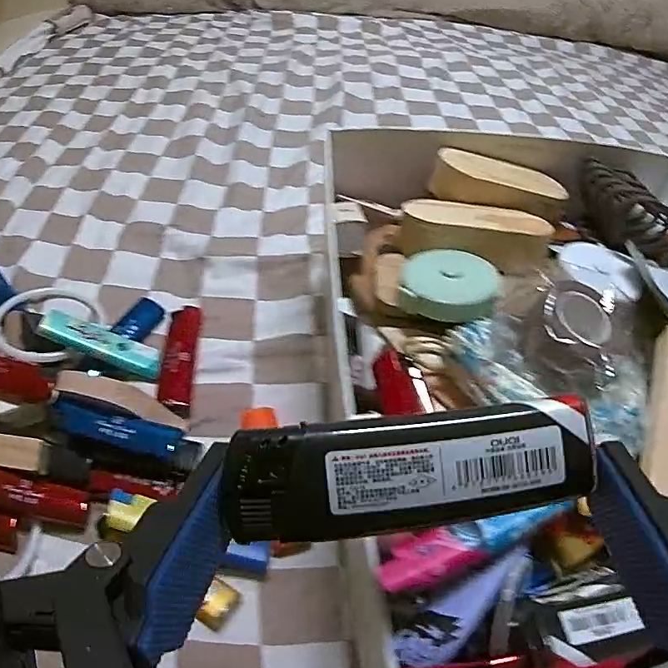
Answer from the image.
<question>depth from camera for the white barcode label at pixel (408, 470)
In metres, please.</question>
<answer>0.099</answer>
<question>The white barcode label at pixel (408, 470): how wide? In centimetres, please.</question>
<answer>1.3</answer>
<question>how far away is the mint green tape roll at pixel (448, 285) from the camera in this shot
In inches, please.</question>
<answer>9.6</answer>
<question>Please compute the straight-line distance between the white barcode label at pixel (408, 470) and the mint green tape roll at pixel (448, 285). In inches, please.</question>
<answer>6.0</answer>
